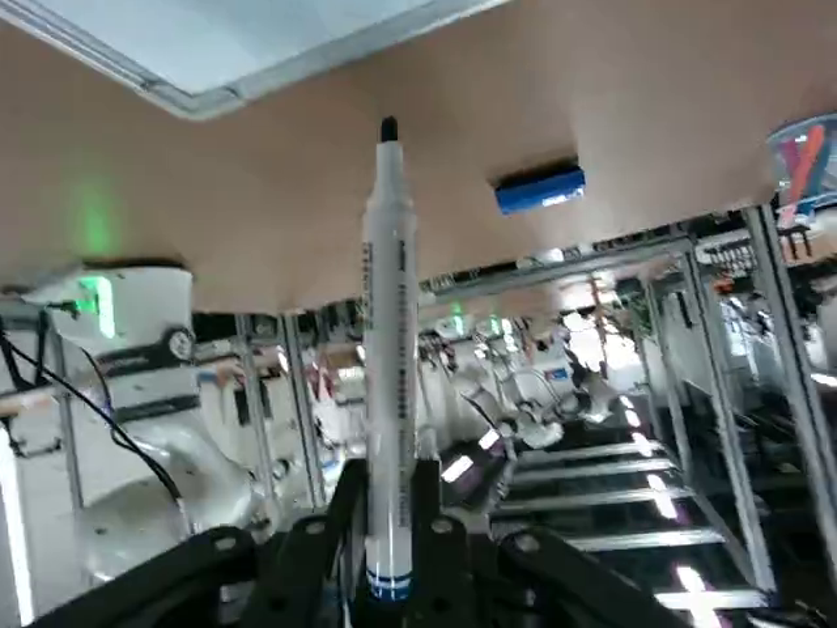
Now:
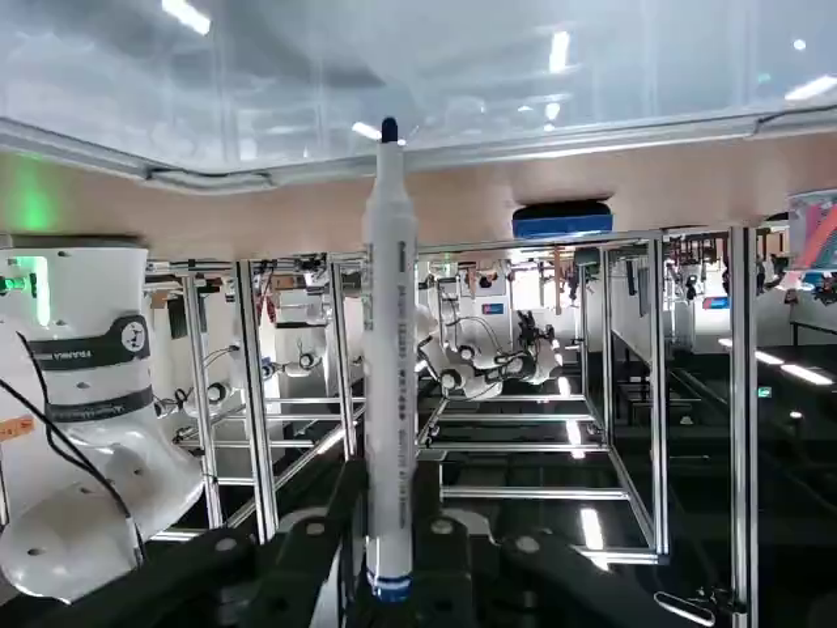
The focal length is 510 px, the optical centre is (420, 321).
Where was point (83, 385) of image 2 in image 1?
[138, 387]
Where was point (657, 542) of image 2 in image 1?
[757, 577]
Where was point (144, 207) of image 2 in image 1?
[171, 190]
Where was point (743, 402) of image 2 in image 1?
[799, 381]
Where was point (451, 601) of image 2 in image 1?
on the gripper
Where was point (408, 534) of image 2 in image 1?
moved
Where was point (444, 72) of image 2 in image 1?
out of view
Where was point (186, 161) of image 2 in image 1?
[170, 71]
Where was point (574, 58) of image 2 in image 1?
out of view
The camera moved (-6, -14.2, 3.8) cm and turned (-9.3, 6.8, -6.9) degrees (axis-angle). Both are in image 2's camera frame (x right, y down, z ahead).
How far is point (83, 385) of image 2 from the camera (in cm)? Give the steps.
Match in image 1: (138, 387)
Lens distortion: small
With the camera's turn undone = (138, 387) rotated by (9.3, -6.8, 6.9) degrees = (53, 265)
Parallax in y = 265 - 385 = -120 px
Pixels from centre = 265 - 321 = -56 px
Depth = (focal length × move down - pixels from centre × move ahead) / parallax = (510 × (-14.2) - (-56) × 3.8) / (-120) = (-7242 - (-212.8)) / (-120) = -7029.2 / (-120) = 58.6 cm
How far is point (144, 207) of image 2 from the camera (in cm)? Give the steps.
Match in image 1: (171, 190)
Lens distortion: small
With the camera's turn undone = (171, 190) rotated by (9.3, -6.8, 6.9) degrees = (97, 46)
Parallax in y = 46 - 207 = -161 px
Pixels from centre = 46 - 321 = -275 px
Depth = (focal length × move down - pixels from centre × move ahead) / parallax = (510 × (-14.2) - (-275) × 3.8) / (-161) = (-7242 - (-1045)) / (-161) = -6197 / (-161) = 38.5 cm
